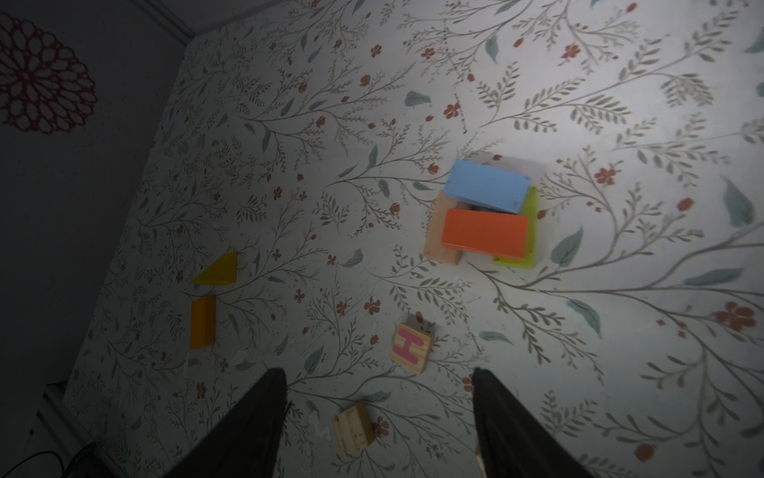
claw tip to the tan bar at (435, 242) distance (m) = 0.155
